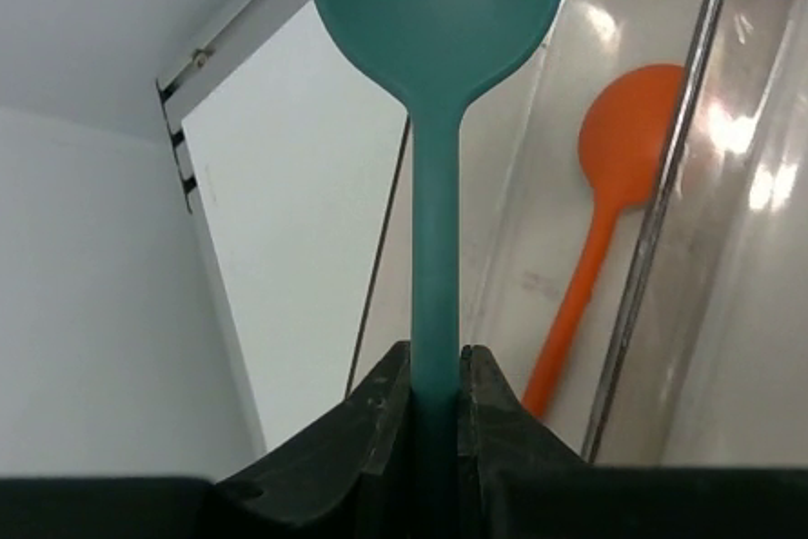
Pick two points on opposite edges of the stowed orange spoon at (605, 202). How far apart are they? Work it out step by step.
True span ~ 9.9 cm
Opposite edges: (562, 370), (641, 68)
Span in pixels = sqrt((641 - 562)**2 + (370 - 68)**2) = 312 px
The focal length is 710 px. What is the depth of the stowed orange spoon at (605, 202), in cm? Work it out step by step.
Distance from the camera = focal length * true span / span in pixels = 710 * 9.9 / 312 = 22.5 cm
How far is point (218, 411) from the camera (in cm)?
43.4
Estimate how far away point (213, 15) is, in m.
0.382
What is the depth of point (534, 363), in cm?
24.4
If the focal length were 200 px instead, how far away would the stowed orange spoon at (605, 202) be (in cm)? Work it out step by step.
Distance from the camera = focal length * true span / span in pixels = 200 * 9.9 / 312 = 6.3 cm
